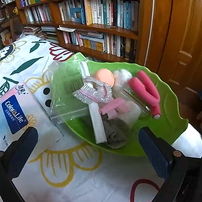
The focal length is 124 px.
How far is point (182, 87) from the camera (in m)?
0.846
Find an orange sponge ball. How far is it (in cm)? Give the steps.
Location: (105, 76)
Opposite edges: (96, 71), (114, 80)
Span in the image = sqrt((114 - 96)**2 + (80 - 71)**2) = 20 px
Physical span ~ 3.5 cm
Depth = focal length * physical span / span in the image = 124 * 3.5 / 20 = 21.7 cm
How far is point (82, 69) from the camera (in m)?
0.198
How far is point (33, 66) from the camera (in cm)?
31.8
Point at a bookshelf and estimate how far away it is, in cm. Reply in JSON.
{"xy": [98, 11], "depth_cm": 75.5}
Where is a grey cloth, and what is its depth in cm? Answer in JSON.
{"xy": [115, 132], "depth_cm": 14.9}
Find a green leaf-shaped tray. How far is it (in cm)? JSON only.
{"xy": [170, 123], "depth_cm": 16.1}
